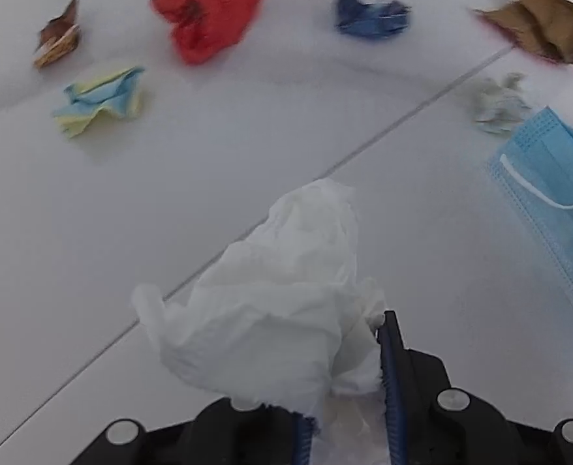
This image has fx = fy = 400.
Does this frame include the mask? Answer in JSON.
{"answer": true}
How far into the scene is the small brown wrapper at (57, 34), counting from the camera? Report lengths in centimeters. Answer in JSON.
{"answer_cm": 25.8}
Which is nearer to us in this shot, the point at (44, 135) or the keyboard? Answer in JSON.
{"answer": null}
Give the pixel coordinates of a crumpled white tissue. Answer in JSON.
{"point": [269, 308]}
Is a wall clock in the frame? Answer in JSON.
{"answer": false}
Locate a grey-white wad and estimate the distance from the camera (centimeters). Answer in JSON.
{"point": [497, 104], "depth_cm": 20.5}
